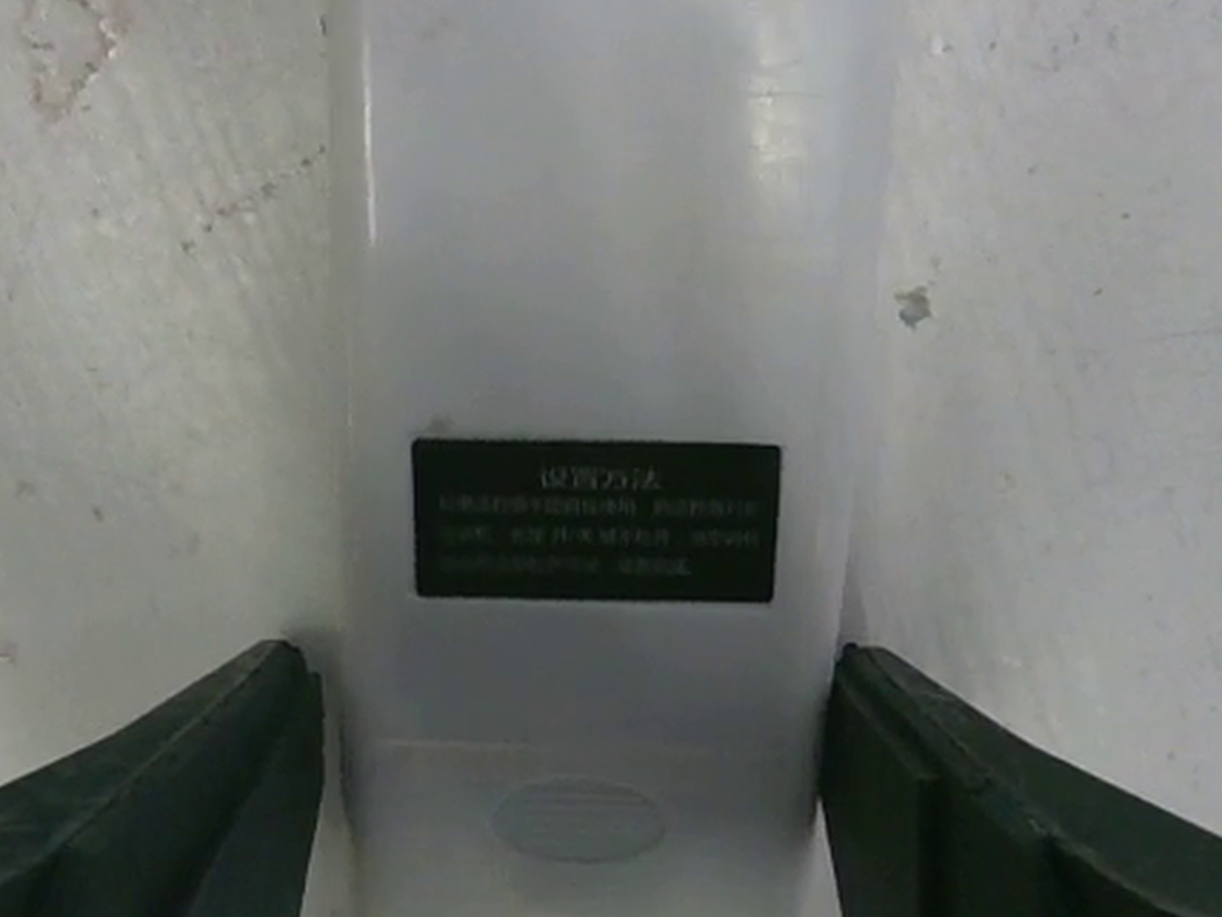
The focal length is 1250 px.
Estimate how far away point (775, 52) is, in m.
0.116
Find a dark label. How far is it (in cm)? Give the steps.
Position in the image: (552, 518)
Opposite edges: (414, 519), (774, 524)
Size in the image = sqrt((774 - 414)^2 + (524 - 519)^2) = 360 px
True size ≈ 3.7 cm
Distance = focal length * true size / size in the image = 1250 * 3.7 / 360 = 12.8 cm
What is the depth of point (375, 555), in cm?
13.0
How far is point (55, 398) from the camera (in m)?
0.141
